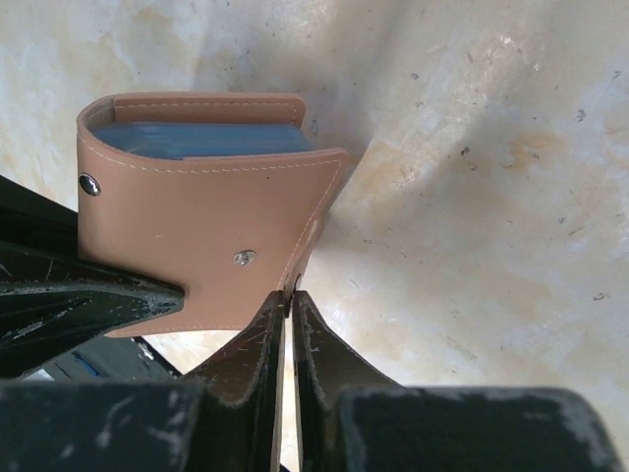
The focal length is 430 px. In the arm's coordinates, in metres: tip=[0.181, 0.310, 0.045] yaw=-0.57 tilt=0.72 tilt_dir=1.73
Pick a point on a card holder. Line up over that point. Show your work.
Card holder: at (200, 221)
Going straight down, the gripper lands at: (330, 265)
Offset right in the image ≈ -0.019 m
Offset up in the image ≈ 0.029 m
Image right, in the arm's axes = (cos(yaw), sin(yaw)) = (cos(-0.57), sin(-0.57)) = (0.842, -0.540)
Image up, in the arm's axes = (-sin(yaw), cos(yaw)) = (0.540, 0.842)
Move = offset right * image right + offset up * image up = -0.019 * (0.842, -0.540) + 0.029 * (0.540, 0.842) = (0.000, 0.035) m
Goal = tip + move = (0.181, 0.310) + (0.000, 0.035) = (0.181, 0.345) m
Distance to move = sqrt(0.000^2 + 0.035^2) = 0.035 m
Lined up already (within 0.02 m)? 0.035 >= 0.02, so no
